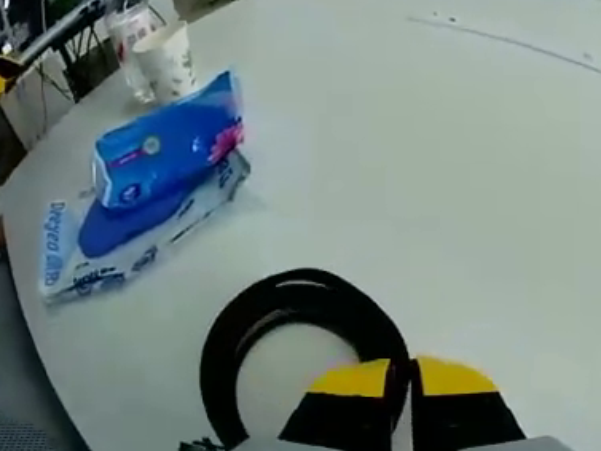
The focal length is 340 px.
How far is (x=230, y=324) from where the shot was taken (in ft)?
0.56

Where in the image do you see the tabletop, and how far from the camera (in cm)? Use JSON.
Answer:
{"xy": [553, 187], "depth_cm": 17.9}

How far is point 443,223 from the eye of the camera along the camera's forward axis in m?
0.18

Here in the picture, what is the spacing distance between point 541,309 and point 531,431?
0.216 ft

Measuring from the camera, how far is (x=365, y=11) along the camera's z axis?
43.1cm

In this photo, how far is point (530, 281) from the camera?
0.488ft

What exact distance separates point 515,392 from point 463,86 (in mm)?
262

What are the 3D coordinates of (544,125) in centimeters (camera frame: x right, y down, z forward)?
(19.7, -8.5, 21.6)

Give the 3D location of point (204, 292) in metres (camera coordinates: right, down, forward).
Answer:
(-0.059, 0.040, 0.195)

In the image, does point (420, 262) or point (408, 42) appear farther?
point (408, 42)

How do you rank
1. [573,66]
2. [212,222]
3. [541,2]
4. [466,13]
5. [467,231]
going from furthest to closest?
[541,2], [466,13], [573,66], [212,222], [467,231]

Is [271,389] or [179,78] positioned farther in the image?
[179,78]

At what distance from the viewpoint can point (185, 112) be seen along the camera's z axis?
25.2cm

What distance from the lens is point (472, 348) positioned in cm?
13.9

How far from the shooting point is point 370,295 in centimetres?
17.0

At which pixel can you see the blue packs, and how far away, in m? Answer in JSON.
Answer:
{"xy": [155, 179], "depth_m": 0.243}

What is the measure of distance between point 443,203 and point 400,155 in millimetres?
52

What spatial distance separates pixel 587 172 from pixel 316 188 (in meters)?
0.20

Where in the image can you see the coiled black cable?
[267,338]

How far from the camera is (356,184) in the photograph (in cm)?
21.9
